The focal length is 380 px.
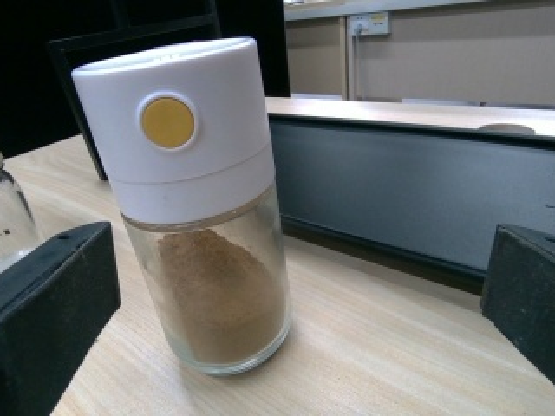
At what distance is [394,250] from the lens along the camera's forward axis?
210mm

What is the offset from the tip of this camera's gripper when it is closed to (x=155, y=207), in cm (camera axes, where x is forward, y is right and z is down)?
(0.1, -4.2, -0.9)

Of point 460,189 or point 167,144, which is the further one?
point 460,189

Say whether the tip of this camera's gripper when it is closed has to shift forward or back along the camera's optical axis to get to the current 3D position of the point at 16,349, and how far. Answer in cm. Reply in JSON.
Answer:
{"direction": "back", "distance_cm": 5.7}

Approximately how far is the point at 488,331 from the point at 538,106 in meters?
1.522

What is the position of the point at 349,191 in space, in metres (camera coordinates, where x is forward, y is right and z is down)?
(0.289, 0.054, -0.012)

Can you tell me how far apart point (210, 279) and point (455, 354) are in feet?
0.364

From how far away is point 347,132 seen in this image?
1.325 feet

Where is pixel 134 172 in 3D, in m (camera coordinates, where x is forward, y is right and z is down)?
(0.109, -0.042, -0.010)

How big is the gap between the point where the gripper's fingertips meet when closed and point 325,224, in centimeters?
14.3

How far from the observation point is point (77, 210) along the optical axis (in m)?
0.329

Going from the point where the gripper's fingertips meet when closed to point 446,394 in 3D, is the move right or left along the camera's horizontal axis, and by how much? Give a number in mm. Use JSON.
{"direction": "right", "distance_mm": 61}

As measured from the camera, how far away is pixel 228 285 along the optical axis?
0.432ft

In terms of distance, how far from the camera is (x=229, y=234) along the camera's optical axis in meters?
0.123

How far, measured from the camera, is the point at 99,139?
10.9cm

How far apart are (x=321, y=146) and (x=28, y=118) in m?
1.149

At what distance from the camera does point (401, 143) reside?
0.361 meters

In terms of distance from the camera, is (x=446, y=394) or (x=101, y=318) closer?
(x=101, y=318)

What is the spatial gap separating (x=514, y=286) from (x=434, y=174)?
0.753ft

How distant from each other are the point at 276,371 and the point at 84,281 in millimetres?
112

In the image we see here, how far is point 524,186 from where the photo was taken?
26.9cm

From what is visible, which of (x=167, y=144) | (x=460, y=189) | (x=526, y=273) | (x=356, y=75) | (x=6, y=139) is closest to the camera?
(x=526, y=273)

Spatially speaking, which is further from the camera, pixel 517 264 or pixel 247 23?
pixel 247 23

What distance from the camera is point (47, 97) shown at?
46.07 inches

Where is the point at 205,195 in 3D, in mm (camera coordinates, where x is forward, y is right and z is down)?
(113, -22, -4)

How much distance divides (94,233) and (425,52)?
5.409 ft

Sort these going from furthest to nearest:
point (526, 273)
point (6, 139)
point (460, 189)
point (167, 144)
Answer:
point (6, 139) → point (460, 189) → point (167, 144) → point (526, 273)
